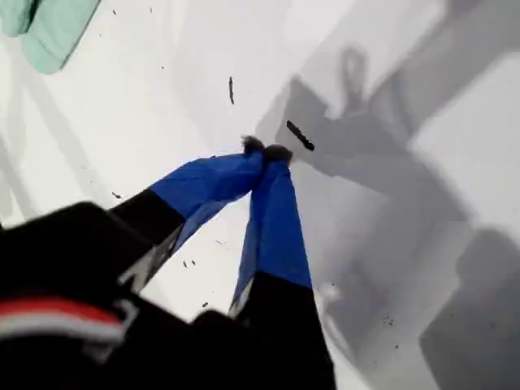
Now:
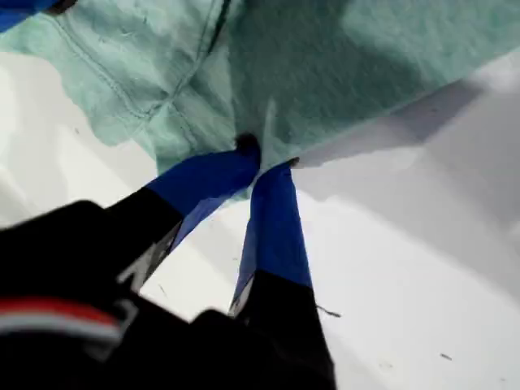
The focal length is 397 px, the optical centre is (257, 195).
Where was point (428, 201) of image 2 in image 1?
[156, 115]
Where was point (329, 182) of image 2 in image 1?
[121, 112]
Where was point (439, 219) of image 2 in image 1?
[163, 128]
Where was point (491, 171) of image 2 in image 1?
[171, 85]
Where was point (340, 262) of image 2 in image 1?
[135, 180]
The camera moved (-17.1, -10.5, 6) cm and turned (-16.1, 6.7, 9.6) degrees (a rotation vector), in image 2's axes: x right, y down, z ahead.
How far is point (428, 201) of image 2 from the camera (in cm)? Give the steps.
Same point in image 1: (156, 115)
Lens distortion: small
Without the rotation = (156, 115) rotated by (16.1, -6.7, -9.6) degrees = (68, 8)
Parallax in x = 68 - 428 = -360 px
Pixels from centre = 68 - 257 = -189 px
Depth = (focal length * move right - pixels from centre * move ahead) / parallax = (397 * (-17.1) - (-189) * 6) / (-360) = (-6788.7 - (-1134)) / (-360) = -5654.7 / (-360) = 15.7 cm
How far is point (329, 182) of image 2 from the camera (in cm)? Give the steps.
Same point in image 1: (121, 112)
Lens distortion: small
Without the rotation = (121, 112) rotated by (16.1, -6.7, -9.6) degrees = (25, 10)
Parallax in x = 25 - 329 = -304 px
Pixels from centre = 25 - 257 = -232 px
Depth = (focal length * move right - pixels from centre * move ahead) / parallax = (397 * (-17.1) - (-232) * 6) / (-304) = (-6788.7 - (-1392)) / (-304) = -5396.7 / (-304) = 17.8 cm
